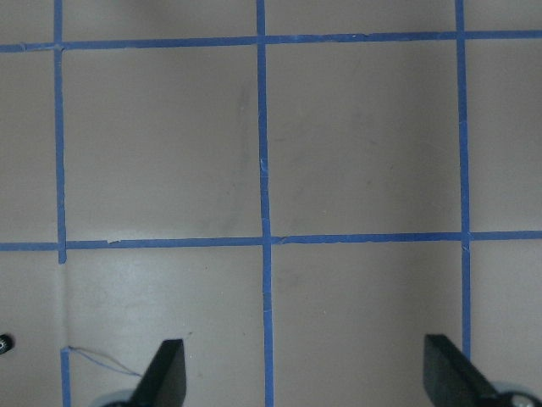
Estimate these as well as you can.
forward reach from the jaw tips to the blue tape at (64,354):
12 inches
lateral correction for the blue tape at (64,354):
left
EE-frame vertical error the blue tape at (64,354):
6 inches down
